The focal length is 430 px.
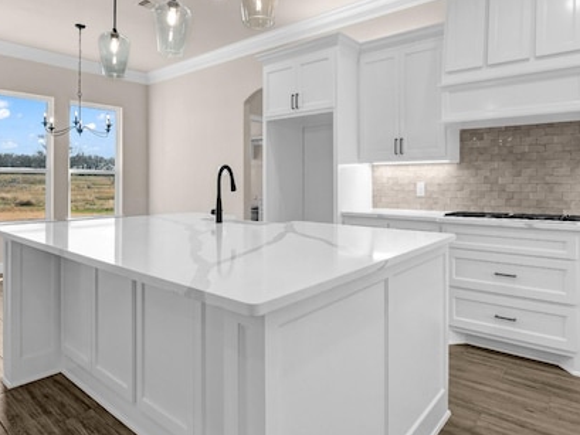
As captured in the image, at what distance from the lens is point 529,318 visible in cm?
288

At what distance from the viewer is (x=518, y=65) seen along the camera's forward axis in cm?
284

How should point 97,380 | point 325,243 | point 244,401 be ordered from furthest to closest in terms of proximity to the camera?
point 97,380 > point 325,243 > point 244,401

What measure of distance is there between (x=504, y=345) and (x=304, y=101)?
2583 millimetres

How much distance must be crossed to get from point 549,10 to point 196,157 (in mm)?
4632

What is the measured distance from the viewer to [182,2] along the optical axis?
4.05 meters

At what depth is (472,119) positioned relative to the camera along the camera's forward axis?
3.08m

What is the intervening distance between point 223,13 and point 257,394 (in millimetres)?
4170

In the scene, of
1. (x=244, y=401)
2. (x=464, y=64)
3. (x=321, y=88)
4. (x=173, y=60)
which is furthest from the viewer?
(x=173, y=60)

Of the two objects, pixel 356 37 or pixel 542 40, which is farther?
pixel 356 37

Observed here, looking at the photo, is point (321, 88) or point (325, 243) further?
point (321, 88)

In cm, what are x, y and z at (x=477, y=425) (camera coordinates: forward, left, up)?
(217, -91, -100)

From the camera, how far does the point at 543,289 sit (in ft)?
9.22

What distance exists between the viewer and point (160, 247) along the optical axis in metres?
1.69

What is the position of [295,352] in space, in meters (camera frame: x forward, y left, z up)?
(1.20, -0.02, -0.36)

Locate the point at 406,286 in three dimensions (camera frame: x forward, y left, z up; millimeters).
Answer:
(1742, -465, -271)

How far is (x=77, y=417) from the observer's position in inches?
88.3

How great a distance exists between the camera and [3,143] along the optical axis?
555 cm

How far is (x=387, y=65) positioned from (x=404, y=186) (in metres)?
1.13

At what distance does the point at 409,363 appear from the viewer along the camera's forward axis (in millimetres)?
1797

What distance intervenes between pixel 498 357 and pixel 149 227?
2.44 meters

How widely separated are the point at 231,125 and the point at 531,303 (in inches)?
157
